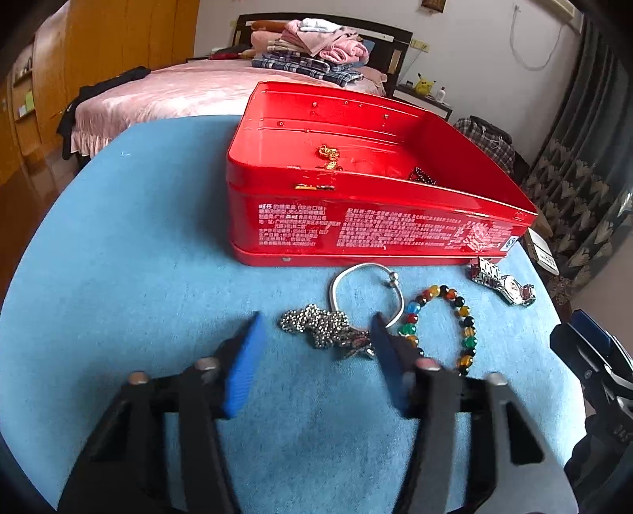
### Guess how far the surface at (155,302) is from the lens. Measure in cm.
11.5 cm

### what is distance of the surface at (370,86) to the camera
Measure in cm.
141.2 cm

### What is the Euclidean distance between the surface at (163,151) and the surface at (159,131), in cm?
8.9 cm

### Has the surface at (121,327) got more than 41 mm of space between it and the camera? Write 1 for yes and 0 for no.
1

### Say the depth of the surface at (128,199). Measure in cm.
16.2 cm

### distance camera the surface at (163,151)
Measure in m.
0.219 m

